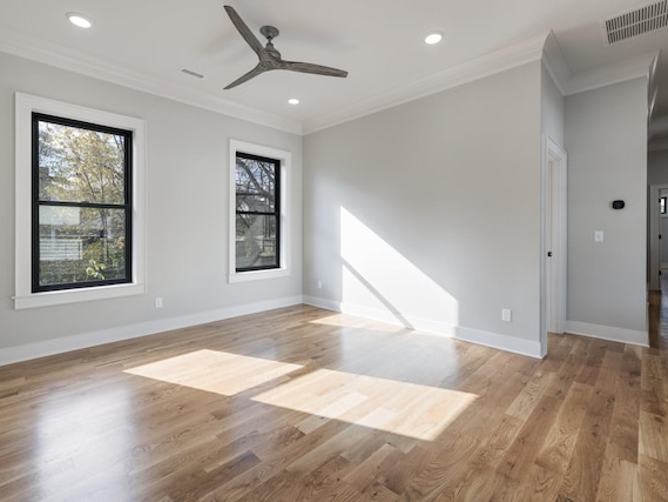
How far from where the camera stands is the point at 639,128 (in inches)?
143

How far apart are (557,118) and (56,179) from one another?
17.0 ft

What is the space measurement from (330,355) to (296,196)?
2983mm

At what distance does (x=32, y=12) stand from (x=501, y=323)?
16.1 ft

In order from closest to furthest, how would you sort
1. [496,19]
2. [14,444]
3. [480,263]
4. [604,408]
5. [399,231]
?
[14,444] → [604,408] → [496,19] → [480,263] → [399,231]

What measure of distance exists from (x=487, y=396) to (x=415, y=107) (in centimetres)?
323

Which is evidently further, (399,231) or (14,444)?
(399,231)

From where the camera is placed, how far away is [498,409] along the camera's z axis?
232 cm

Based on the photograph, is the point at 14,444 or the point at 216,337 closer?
the point at 14,444

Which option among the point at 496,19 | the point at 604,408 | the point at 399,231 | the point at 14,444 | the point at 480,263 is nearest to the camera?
the point at 14,444

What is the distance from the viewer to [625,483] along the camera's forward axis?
1639 millimetres

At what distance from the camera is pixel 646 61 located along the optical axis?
11.6 ft

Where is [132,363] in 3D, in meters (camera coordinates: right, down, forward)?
(-1.81, 1.01, 3.10)

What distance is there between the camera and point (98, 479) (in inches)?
64.9

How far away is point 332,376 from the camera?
2.86 meters

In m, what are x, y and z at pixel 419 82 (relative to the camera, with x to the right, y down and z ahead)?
(0.98, -1.92, 3.99)

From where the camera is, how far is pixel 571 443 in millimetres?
1950

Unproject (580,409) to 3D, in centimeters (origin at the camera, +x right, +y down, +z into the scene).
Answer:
(163, 105, 232)

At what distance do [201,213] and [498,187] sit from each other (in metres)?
3.46

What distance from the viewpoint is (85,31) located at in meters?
3.00

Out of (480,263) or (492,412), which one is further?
(480,263)

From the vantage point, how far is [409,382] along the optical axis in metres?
2.74

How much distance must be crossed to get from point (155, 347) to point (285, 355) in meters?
1.38
